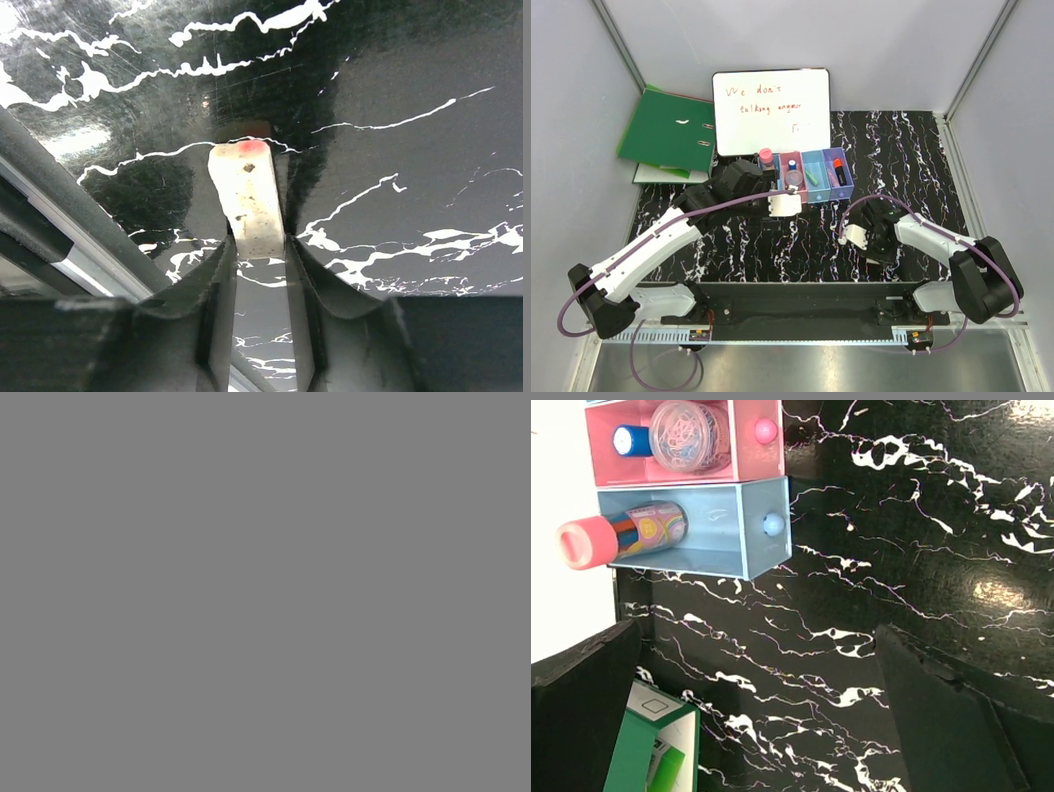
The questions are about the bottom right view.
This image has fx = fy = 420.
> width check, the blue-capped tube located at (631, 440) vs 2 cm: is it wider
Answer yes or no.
Yes
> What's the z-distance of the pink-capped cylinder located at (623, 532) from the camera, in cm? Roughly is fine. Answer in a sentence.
The distance between the lens and the pink-capped cylinder located at (623, 532) is 36 cm.
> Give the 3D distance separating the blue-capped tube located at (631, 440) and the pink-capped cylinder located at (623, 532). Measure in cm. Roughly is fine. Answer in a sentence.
The blue-capped tube located at (631, 440) and the pink-capped cylinder located at (623, 532) are 8 cm apart.
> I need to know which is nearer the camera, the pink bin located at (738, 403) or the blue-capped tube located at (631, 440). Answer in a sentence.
Between the blue-capped tube located at (631, 440) and the pink bin located at (738, 403), the nearer to the camera turns out to be the pink bin.
